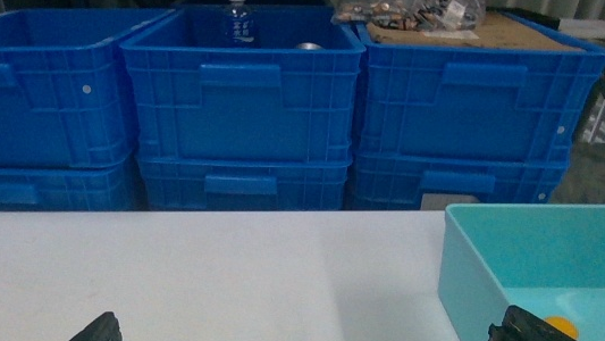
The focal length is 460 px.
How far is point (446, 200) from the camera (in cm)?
70.8
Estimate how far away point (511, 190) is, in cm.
69.4
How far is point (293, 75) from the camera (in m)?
0.59
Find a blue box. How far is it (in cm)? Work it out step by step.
Location: (275, 101)
Edge pixels: (134, 85), (354, 85)
Span in pixels = 354 - 134 = 220 px
Physical span ≈ 29.0 cm
Distance from the camera = focal length · physical span / span in pixels = 460 · 29.0 / 220 = 60.6 cm
